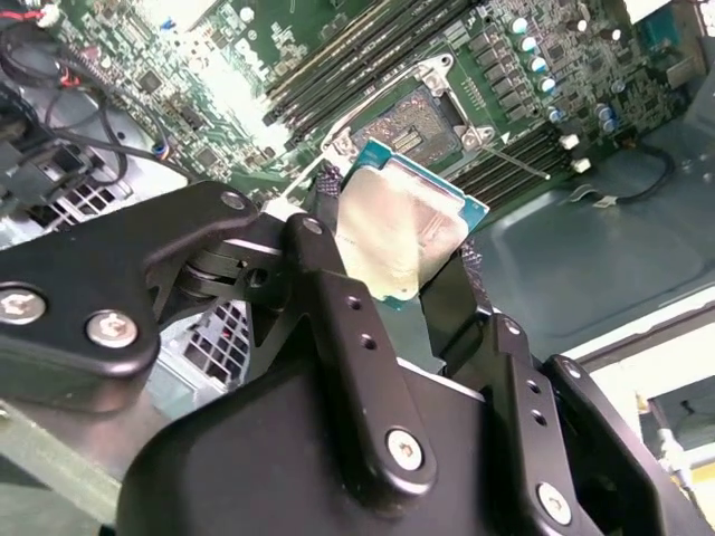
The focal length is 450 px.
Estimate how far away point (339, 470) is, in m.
0.06
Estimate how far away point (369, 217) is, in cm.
14.2
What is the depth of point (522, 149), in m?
0.30
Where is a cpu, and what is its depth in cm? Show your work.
Location: (408, 218)
Endpoints: (338, 194), (446, 261)
Apparent span = sqrt((446 - 338)^2 + (261 - 194)^2) = 127 px
Physical span ≈ 4.3 cm
Depth = focal length * physical span / apparent span = 450 * 4.3 / 127 = 15.2 cm
